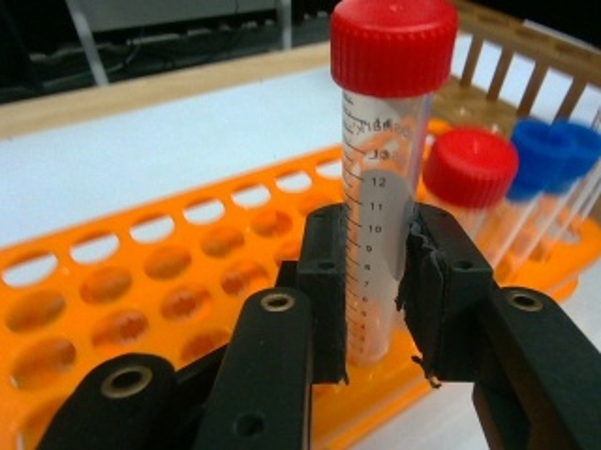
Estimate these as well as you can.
<question>34 centimeters — is the orange rack near 128,282 closer than that to the camera?
A) Yes B) No</question>
<answer>A) Yes</answer>
<question>3 centimeters — is the red cap near 395,57 closer than that to the camera?
A) No B) Yes</question>
<answer>A) No</answer>
<question>20 centimeters — is the red-capped tube near 472,169 closer than that to the camera?
A) Yes B) No</question>
<answer>A) Yes</answer>
<question>72 centimeters — is pixel 111,150 closer than that to the camera?
A) Yes B) No</question>
<answer>A) Yes</answer>
<question>3.3 centimeters — is pixel 331,332 closer than that to the camera?
A) Yes B) No</question>
<answer>B) No</answer>
<question>400 centimeters — is pixel 239,36 closer than that to the camera?
A) Yes B) No</question>
<answer>A) Yes</answer>
<question>Checking: how far is pixel 184,175 from my camera right now?
A) 27.8 centimeters B) 5.1 centimeters C) 15.8 centimeters D) 8.9 centimeters</question>
<answer>A) 27.8 centimeters</answer>
<question>How far is pixel 267,145 from me, looking through this camera?
A) 30.4 centimeters B) 9.1 centimeters C) 13.6 centimeters D) 20.4 centimeters</question>
<answer>A) 30.4 centimeters</answer>
